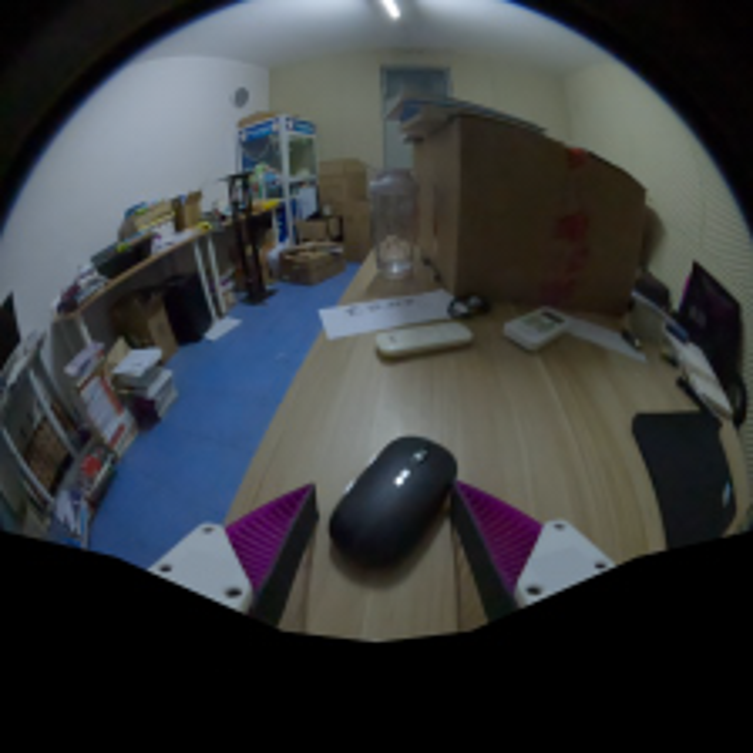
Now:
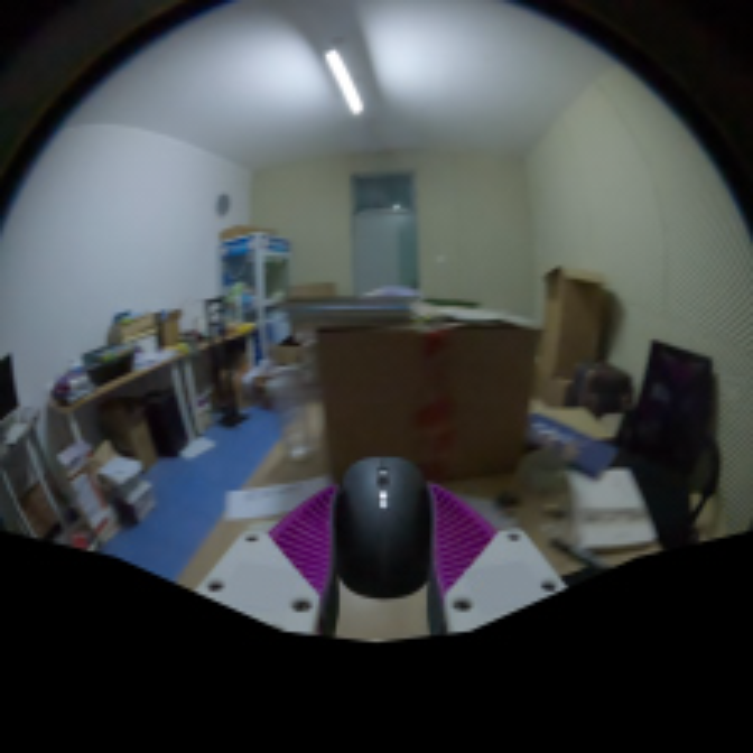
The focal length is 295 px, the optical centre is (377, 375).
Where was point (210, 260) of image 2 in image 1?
[228, 147]
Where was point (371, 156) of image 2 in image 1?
[402, 52]
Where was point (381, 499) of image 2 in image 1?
moved
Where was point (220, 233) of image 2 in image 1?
[238, 122]
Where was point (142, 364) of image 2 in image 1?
[160, 247]
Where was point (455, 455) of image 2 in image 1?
[584, 280]
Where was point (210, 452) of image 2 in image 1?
[236, 331]
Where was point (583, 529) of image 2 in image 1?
[694, 377]
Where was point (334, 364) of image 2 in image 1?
[482, 149]
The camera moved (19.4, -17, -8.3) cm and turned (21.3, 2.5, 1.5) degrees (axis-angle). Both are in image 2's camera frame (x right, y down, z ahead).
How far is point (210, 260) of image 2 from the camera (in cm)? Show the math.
Match in image 1: (228, 147)
Lens distortion: too large to triangulate
Depth ≈ 291.7 cm
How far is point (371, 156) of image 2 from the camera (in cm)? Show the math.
Match in image 1: (402, 52)
Lens distortion: too large to triangulate
Depth ≈ 318.5 cm
